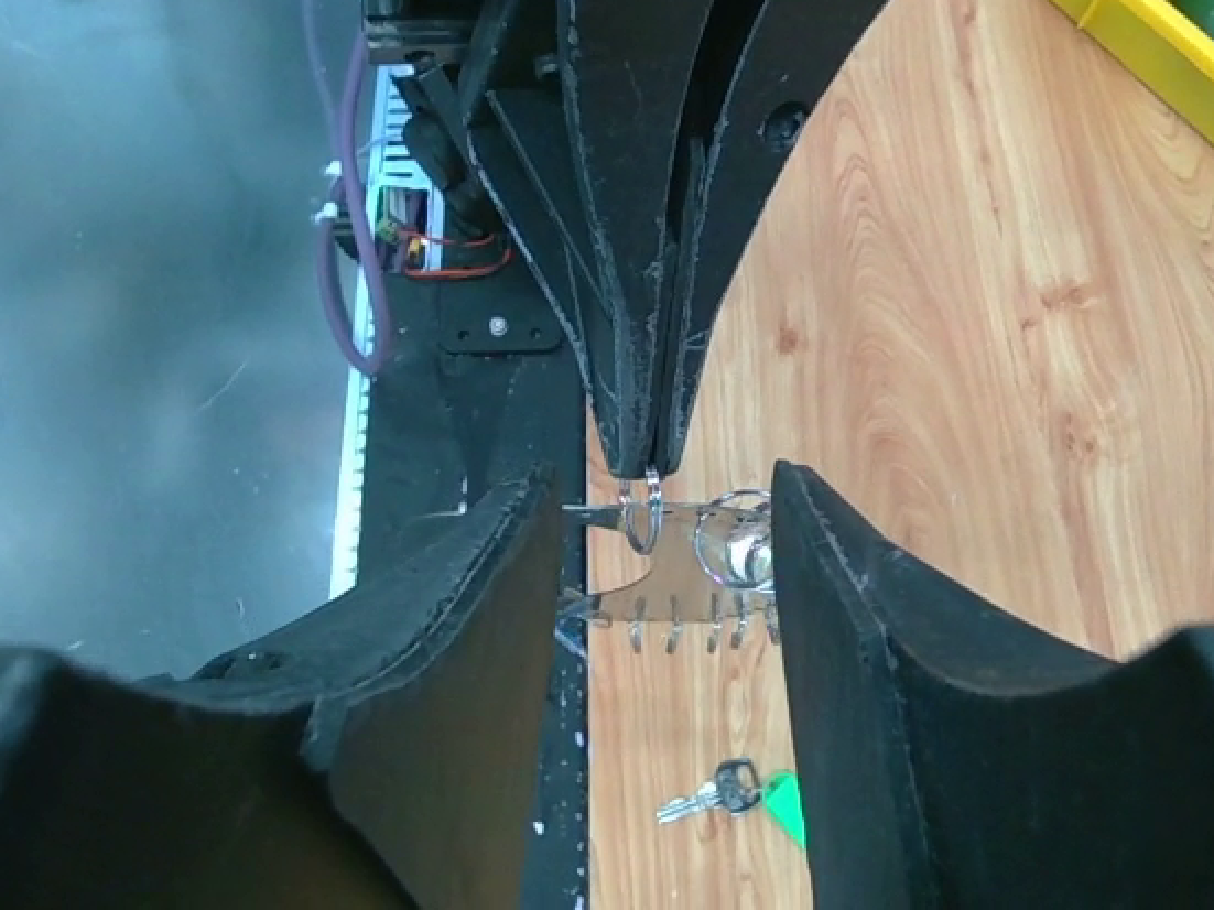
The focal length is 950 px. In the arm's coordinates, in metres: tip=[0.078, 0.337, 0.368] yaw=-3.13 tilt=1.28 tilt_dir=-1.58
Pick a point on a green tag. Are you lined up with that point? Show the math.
Green tag: pixel (772, 805)
Going straight down, the gripper lands at: (625, 686)
Offset right in the picture ≈ 0.070 m
Offset up in the picture ≈ -0.055 m
Picture right, in the arm's axes = (cos(yaw), sin(yaw)) = (cos(-3.13), sin(-3.13)) = (-1.000, -0.012)
Picture up, in the arm's axes = (-sin(yaw), cos(yaw)) = (0.012, -1.000)
Move = offset right · picture right + offset up · picture up = 0.070 · (-1.000, -0.012) + (-0.055) · (0.012, -1.000) = (-0.071, 0.054) m
Target = tip + move = (0.078, 0.337) + (-0.071, 0.054) = (0.007, 0.391) m
Distance to move = √((-0.071)² + 0.054²) = 0.089 m
Lined up (within 0.02 m)? 0.089 ≥ 0.02, so no
